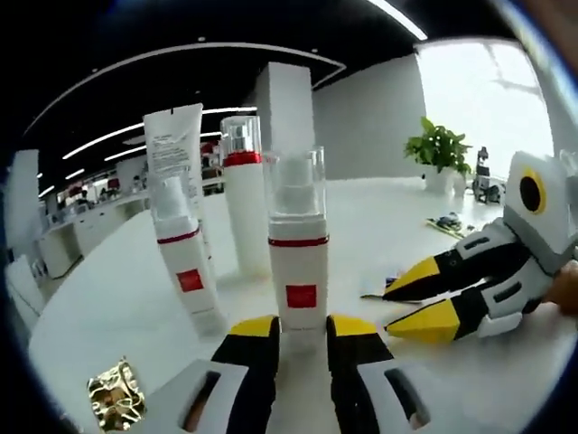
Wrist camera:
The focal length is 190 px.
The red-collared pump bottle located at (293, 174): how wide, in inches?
The red-collared pump bottle located at (293, 174): about 1.0 inches.
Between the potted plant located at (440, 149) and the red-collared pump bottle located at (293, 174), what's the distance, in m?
About 0.974 metres, straight-line.
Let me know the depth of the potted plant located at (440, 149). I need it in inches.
I'd say 26.6 inches.
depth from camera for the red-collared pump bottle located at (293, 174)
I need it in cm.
Roughly 7.9 centimetres.
